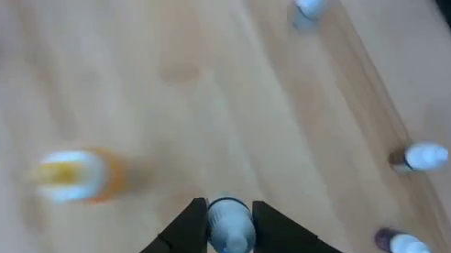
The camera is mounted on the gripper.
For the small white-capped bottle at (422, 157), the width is 2 centimetres.
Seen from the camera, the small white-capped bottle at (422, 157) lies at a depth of 20 centimetres.
